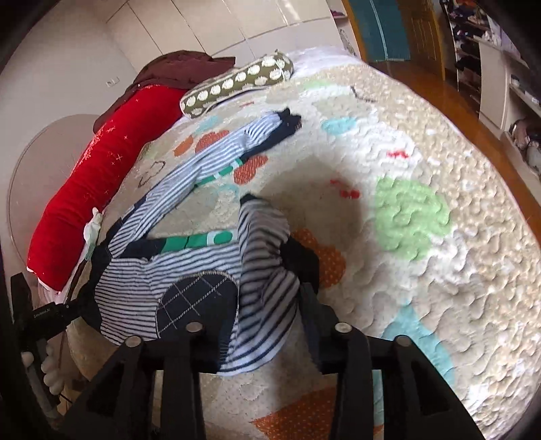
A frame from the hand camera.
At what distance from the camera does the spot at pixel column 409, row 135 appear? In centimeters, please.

about 19.2 cm

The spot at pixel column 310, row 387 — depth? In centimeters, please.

about 11.5 cm

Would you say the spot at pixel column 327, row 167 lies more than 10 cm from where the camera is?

yes

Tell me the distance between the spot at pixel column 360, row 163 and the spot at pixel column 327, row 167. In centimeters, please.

about 3.9 cm

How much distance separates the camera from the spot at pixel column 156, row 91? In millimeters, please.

about 648 mm

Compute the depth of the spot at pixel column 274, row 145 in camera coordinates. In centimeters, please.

about 29.2 cm

